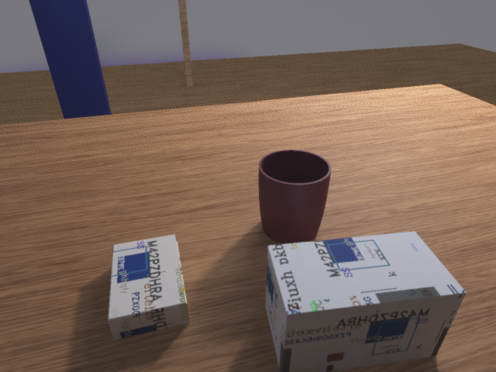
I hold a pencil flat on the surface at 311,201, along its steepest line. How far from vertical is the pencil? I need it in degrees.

1°.

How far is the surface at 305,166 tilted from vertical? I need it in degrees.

1°.

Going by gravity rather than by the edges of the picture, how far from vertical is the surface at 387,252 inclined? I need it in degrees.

90°.

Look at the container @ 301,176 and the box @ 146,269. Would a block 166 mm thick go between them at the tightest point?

No.

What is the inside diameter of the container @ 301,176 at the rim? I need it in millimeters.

64 mm.

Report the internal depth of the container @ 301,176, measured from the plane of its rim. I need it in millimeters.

68 mm.

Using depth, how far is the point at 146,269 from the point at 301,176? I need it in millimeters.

181 mm.

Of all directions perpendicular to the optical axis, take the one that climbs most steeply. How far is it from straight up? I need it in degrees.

32°.

